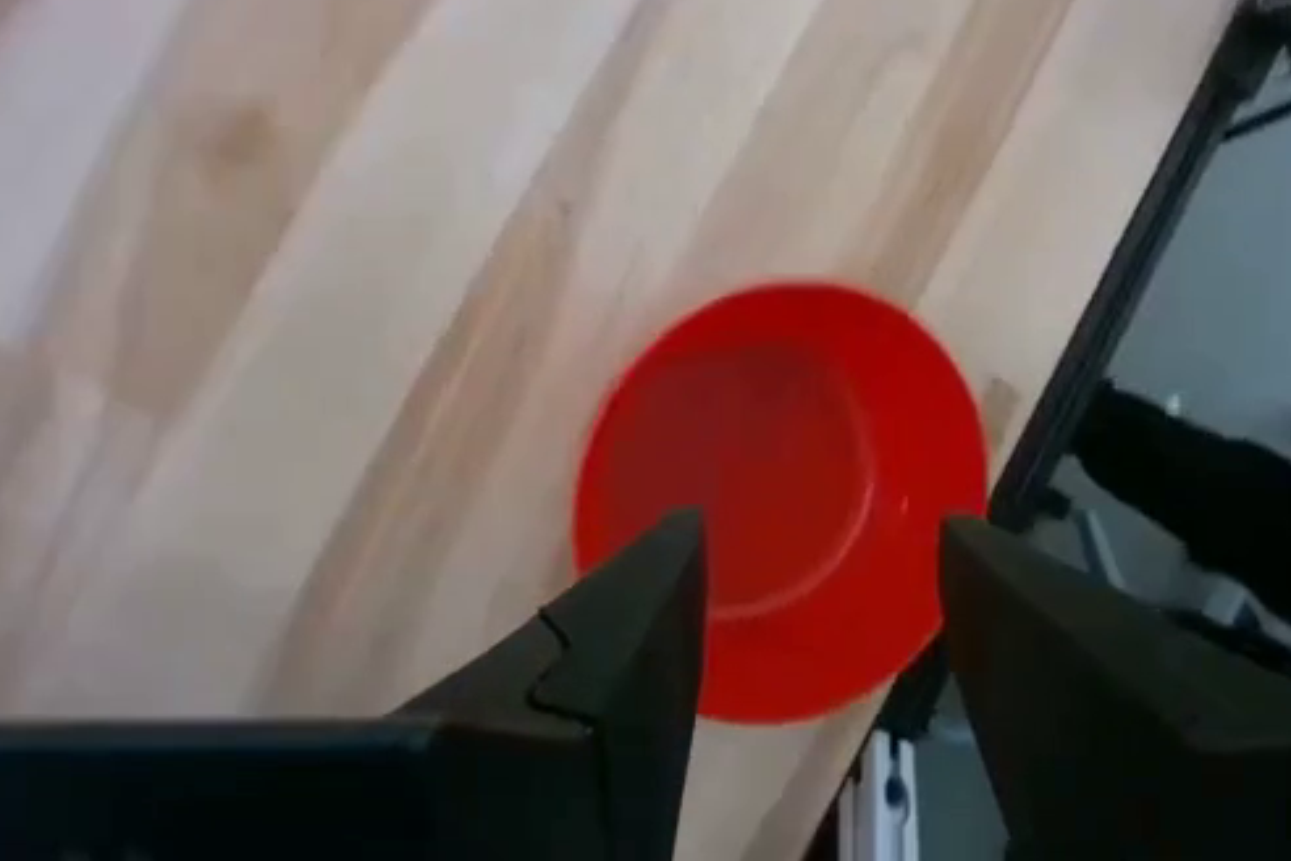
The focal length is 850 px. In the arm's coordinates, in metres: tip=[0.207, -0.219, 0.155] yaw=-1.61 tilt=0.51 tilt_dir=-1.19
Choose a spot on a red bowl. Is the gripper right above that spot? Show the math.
Red bowl: pixel (785, 494)
Where the gripper would land: (545, 391)
Gap right in the picture: about 0.075 m
Gap up in the picture: about -0.037 m
Picture right, in the arm's axes = (cos(yaw), sin(yaw)) = (cos(-1.61), sin(-1.61)) = (-0.039, -0.999)
Picture up, in the arm's axes = (-sin(yaw), cos(yaw)) = (0.999, -0.039)
Move = gap right * picture right + gap up * picture up = 0.075 * (-0.039, -0.999) + (-0.037) * (0.999, -0.039) = (-0.040, -0.073) m
Goal = tip + move = (0.207, -0.219) + (-0.040, -0.073) = (0.167, -0.292) m
Length of the move = sqrt((-0.040)^2 + (-0.073)^2) = 0.083 m
Lined up (within 0.02 m)? 0.083 >= 0.02, so no
